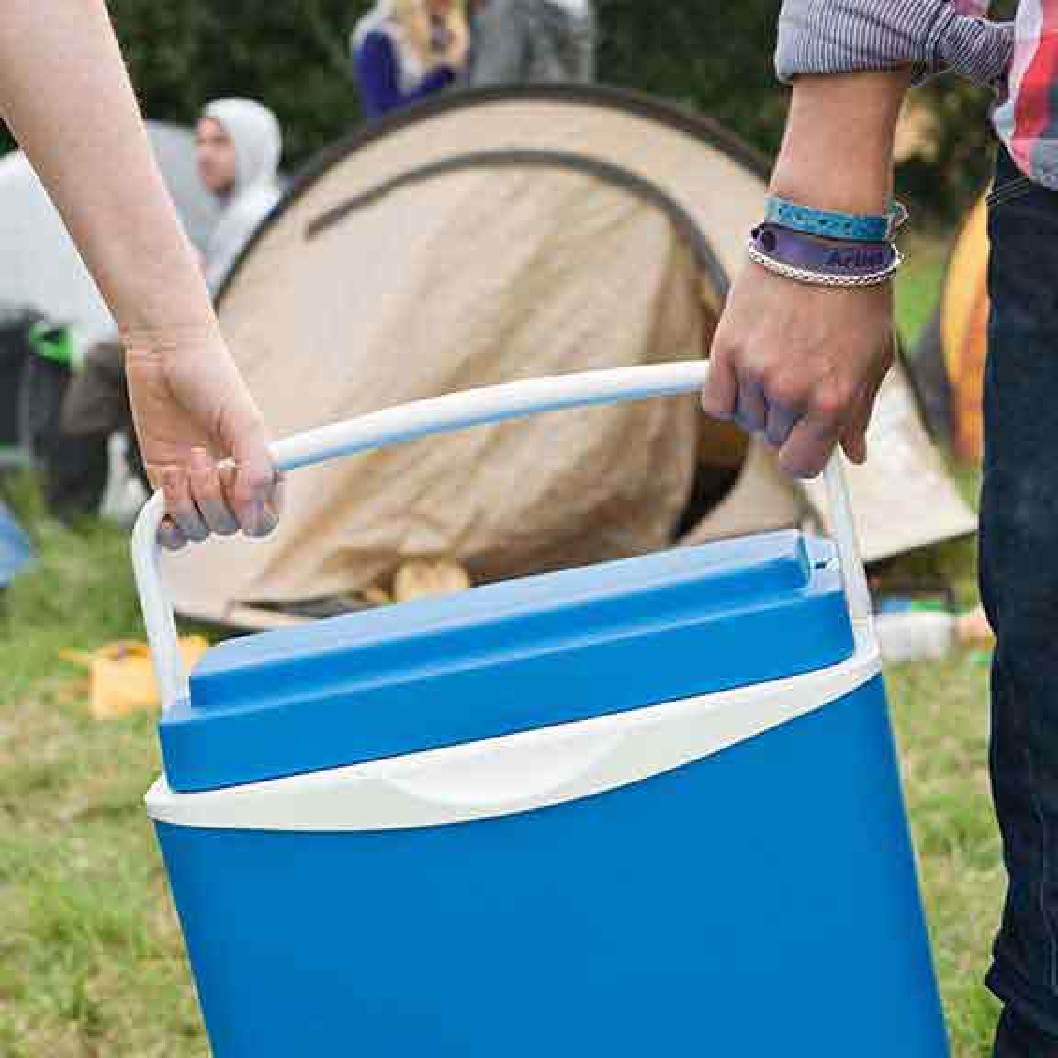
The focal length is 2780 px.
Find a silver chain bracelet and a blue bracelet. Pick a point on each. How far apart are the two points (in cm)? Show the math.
Silver chain bracelet: at (823, 274), depth: about 147.4 cm
Blue bracelet: at (834, 221), depth: about 147.0 cm
Difference across the image: about 2.8 cm
Depth difference = 147.4 - 147.0 = 0.4 cm
Total distance = sqrt(difference across the image^2 + depth difference^2) = sqrt(2.8^2 + 0.4^2) = 2.8 cm
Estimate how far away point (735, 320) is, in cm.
149.7
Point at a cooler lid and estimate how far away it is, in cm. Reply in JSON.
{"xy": [507, 658], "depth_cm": 150.0}
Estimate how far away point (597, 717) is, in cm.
150.8
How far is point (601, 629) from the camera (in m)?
1.518
